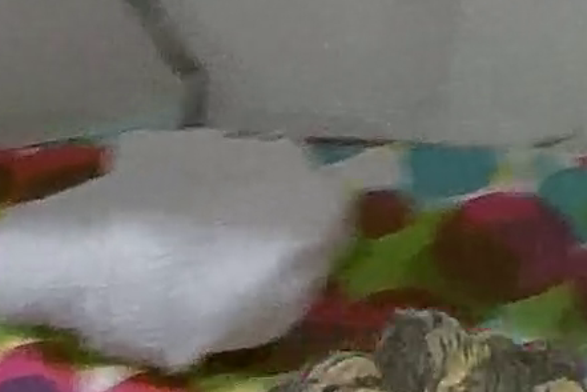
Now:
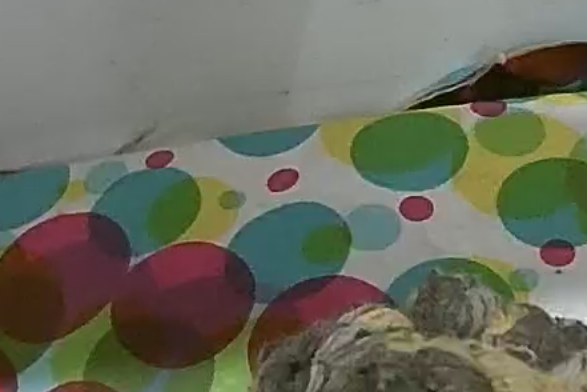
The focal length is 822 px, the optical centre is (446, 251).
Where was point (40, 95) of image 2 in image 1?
[481, 80]
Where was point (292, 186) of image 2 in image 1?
out of view
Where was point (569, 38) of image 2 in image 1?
out of view
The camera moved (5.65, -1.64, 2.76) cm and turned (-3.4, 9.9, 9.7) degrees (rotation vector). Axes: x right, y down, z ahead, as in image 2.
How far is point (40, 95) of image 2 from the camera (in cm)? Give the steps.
Match in image 1: (481, 80)
Lens distortion: too large to triangulate
Estimated depth ≈ 16.3 cm
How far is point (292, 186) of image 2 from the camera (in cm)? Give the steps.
Match in image 1: out of view, so can't triangulate
Estimated depth ≈ 16.4 cm
